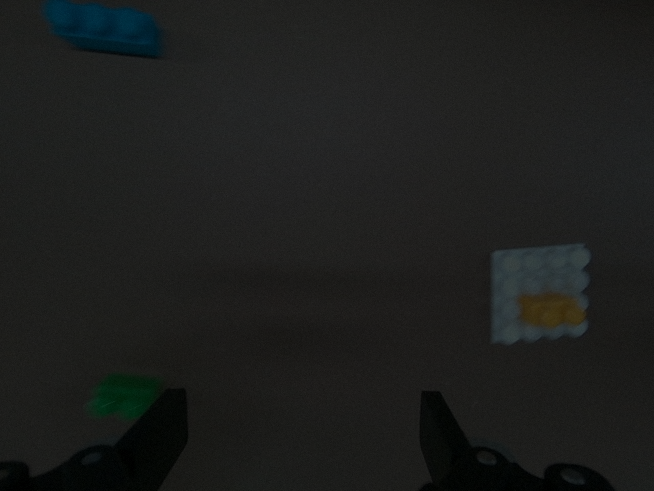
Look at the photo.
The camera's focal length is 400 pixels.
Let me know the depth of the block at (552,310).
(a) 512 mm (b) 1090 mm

a

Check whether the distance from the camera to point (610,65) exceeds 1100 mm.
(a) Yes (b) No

b

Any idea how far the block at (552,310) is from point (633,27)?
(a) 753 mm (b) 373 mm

b

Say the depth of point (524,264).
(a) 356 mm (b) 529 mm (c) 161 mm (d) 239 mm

b

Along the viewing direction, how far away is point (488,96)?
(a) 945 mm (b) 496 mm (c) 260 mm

b

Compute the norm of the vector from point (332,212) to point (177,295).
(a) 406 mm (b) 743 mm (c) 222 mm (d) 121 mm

c

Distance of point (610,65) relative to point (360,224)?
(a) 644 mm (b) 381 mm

b

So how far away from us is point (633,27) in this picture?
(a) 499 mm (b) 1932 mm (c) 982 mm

a

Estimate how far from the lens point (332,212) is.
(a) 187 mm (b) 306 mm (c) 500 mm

c

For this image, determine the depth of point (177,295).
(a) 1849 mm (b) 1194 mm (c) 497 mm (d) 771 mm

c

